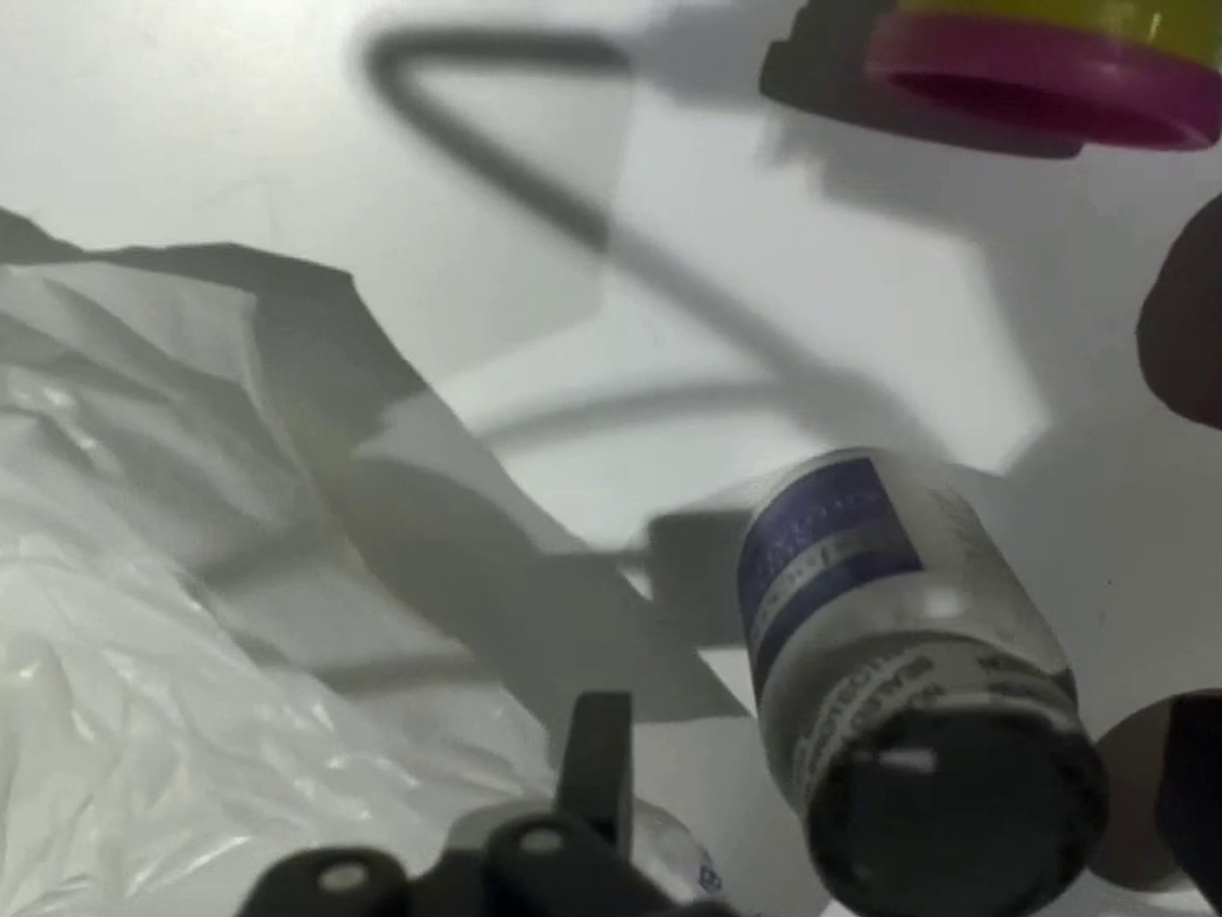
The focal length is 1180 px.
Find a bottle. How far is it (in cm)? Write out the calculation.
Position in the image: (898, 597)
Edge pixels: (766, 759), (1051, 627)
Size in the image = sqrt((1051 - 766)^2 + (759 - 627)^2) = 314 px
Physical size: about 4.5 cm
Distance from the camera = focal length * physical size / size in the image = 1180 * 4.5 / 314 = 16.9 cm
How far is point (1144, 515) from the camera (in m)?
0.226
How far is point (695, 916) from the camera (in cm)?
9.9
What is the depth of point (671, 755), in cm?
25.0
